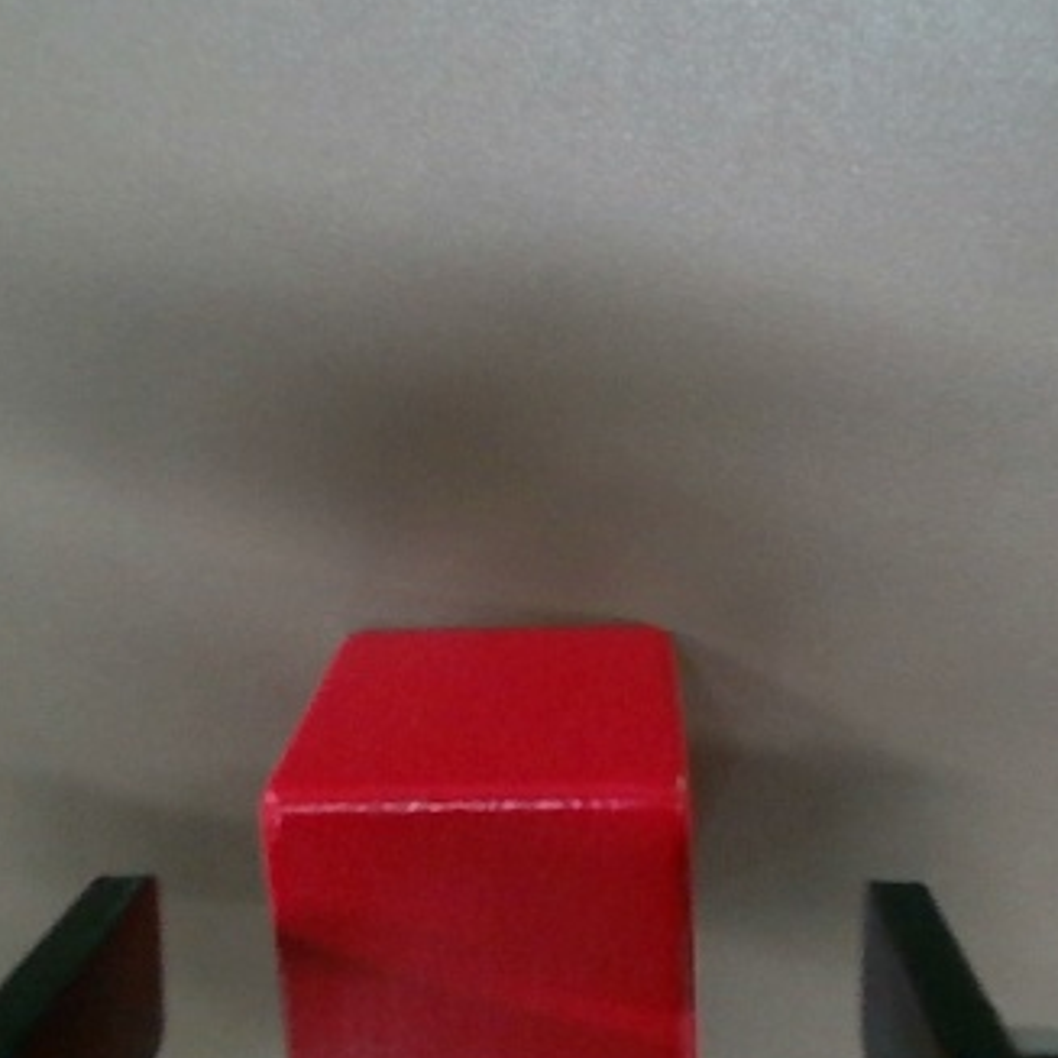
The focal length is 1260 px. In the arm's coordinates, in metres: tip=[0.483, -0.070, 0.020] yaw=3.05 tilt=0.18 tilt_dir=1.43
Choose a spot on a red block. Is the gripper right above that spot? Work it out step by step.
Red block: pixel (486, 897)
Where the gripper would land: (513, 915)
Error right in the picture ≈ -0.001 m
Error up in the picture ≈ 0.016 m
Picture right, in the arm's axes = (cos(yaw), sin(yaw)) = (cos(3.05), sin(3.05)) = (-0.996, 0.091)
Picture up, in the arm's axes = (-sin(yaw), cos(yaw)) = (-0.091, -0.996)
Move = error right * picture right + error up * picture up = -0.001 * (-0.996, 0.091) + 0.016 * (-0.091, -0.996) = (0.000, -0.016) m
New position = tip + move = (0.483, -0.070) + (0.000, -0.016) = (0.483, -0.086) m
Distance to move = sqrt(0.000^2 + (-0.016)^2) = 0.016 m
Lined up (within 0.02 m)? 0.016 < 0.02, so yes
